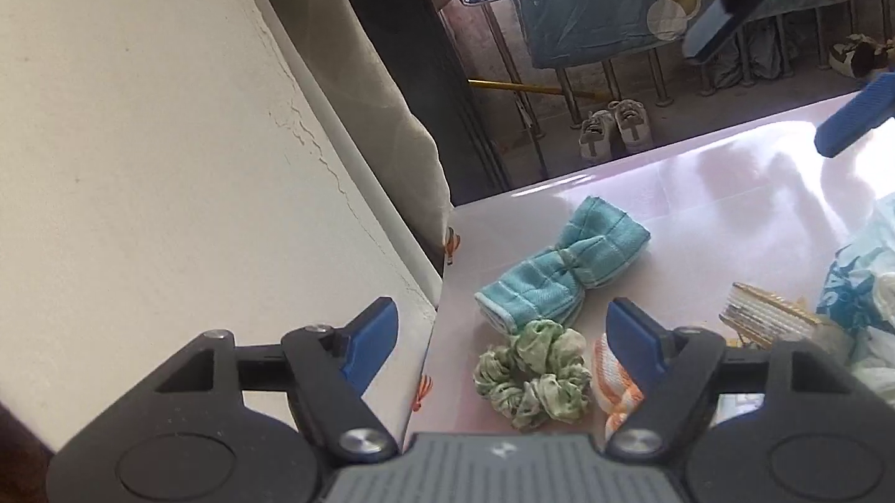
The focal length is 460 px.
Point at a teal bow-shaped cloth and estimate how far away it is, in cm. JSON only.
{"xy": [602, 240], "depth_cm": 35.9}
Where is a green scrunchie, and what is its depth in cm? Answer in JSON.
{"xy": [537, 378], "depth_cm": 30.8}
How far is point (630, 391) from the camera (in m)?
0.24
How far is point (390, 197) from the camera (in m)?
0.45
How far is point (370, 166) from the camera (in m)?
0.42
